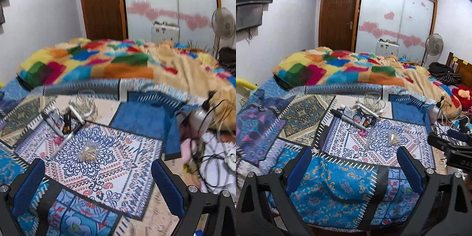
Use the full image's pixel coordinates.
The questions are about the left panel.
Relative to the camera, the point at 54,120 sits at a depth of 13.1 inches.
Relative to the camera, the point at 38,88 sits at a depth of 23.6 inches.
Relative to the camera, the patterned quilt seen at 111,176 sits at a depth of 9.0 inches.
